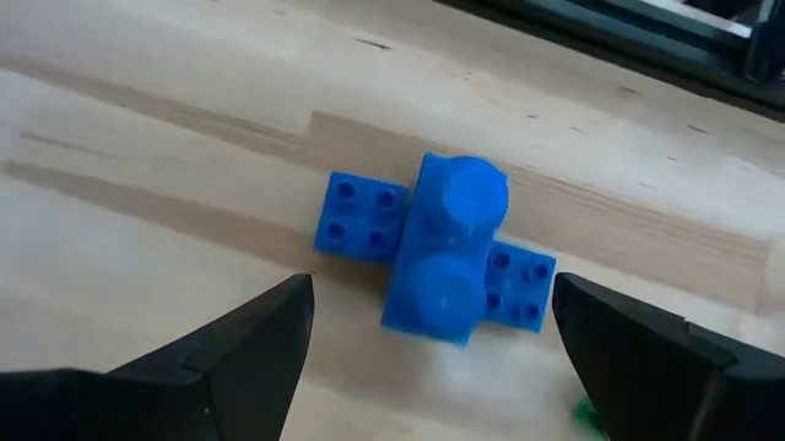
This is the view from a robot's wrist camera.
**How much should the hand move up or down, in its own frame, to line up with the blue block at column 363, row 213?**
0.4 centimeters up

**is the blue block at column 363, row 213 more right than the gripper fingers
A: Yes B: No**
B

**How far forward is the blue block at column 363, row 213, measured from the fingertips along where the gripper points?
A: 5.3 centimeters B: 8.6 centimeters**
A

